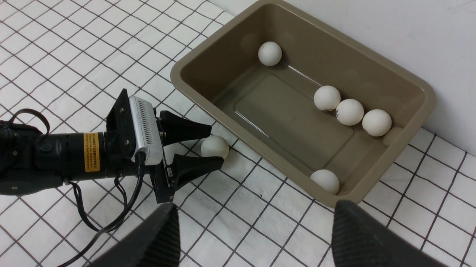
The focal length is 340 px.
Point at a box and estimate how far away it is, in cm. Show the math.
Pixel: (193, 65)
Edges: (225, 24), (394, 160)
Span in the image = √((394 - 225)² + (160 - 24)²) = 217 px
Physical span ≈ 30.6 cm
Distance = focal length · physical span / span in the image = 340 · 30.6 / 217 = 47.9 cm
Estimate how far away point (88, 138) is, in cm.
37.6
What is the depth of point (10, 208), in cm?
46.0
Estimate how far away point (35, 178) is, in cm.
34.4
